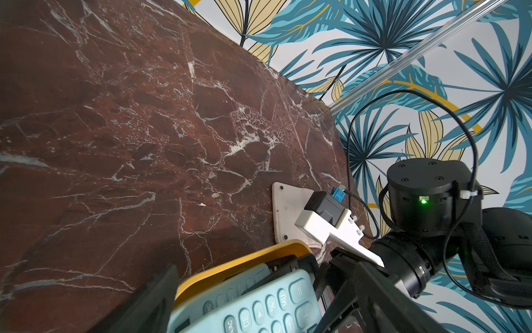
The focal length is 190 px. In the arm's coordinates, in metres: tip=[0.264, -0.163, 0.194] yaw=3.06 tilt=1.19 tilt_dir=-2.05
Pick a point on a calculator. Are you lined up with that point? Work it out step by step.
Calculator: pixel (279, 308)
Spot straight below the gripper: (151, 282)
Offset right in the picture ≈ 0.090 m
Offset up in the picture ≈ -0.022 m
Picture right, in the arm's axes = (cos(yaw), sin(yaw)) = (cos(3.06), sin(3.06)) = (-0.997, 0.082)
Picture up, in the arm's axes = (-sin(yaw), cos(yaw)) = (-0.082, -0.997)
Move = offset right × picture right + offset up × picture up = 0.090 × (-0.997, 0.082) + (-0.022) × (-0.082, -0.997) = (-0.088, 0.029) m
New position = tip + move = (0.264, -0.163) + (-0.088, 0.029) = (0.176, -0.134) m
Distance to move = √((-0.088)² + 0.029²) = 0.093 m
Lined up (within 0.02 m)? 0.093 ≥ 0.02, so no
